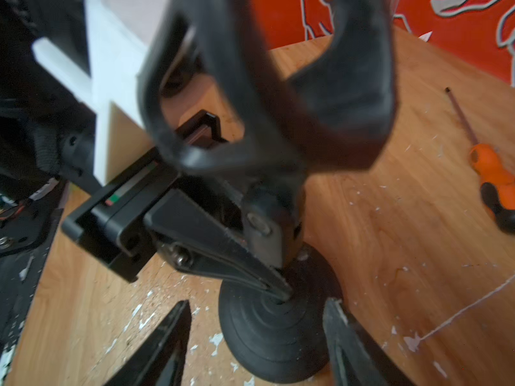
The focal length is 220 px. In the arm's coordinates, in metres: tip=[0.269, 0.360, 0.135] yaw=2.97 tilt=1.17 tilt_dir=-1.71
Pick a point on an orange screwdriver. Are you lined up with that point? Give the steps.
Orange screwdriver: pixel (502, 193)
Spot straight below the gripper: (269, 344)
Gap right in the image: about 0.234 m
Gap up in the image: about 0.113 m
Image right, in the arm's axes = (cos(yaw), sin(yaw)) = (cos(2.97), sin(2.97)) = (-0.985, 0.171)
Image up, in the arm's axes = (-sin(yaw), cos(yaw)) = (-0.171, -0.985)
Move = gap right * image right + gap up * image up = 0.234 * (-0.985, 0.171) + 0.113 * (-0.171, -0.985) = (-0.250, -0.071) m
Goal = tip + move = (0.269, 0.360) + (-0.250, -0.071) = (0.019, 0.289) m
Length of the move = sqrt((-0.250)^2 + (-0.071)^2) = 0.260 m
Lined up (within 0.02 m)? 0.260 >= 0.02, so no
